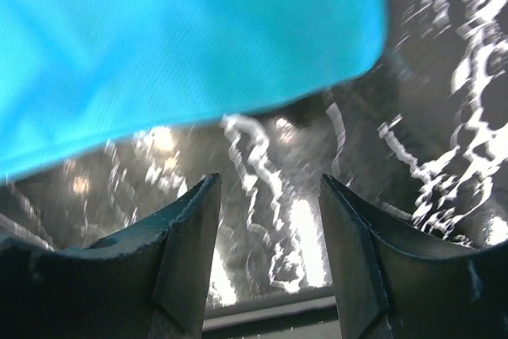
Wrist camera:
<question>In the photo, does the teal fabric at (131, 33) appear to the left of the hand?</question>
<answer>yes</answer>
<question>How much reach is still needed along the approach axis to get level with the teal fabric, in meters?</question>
<answer>0.037 m</answer>
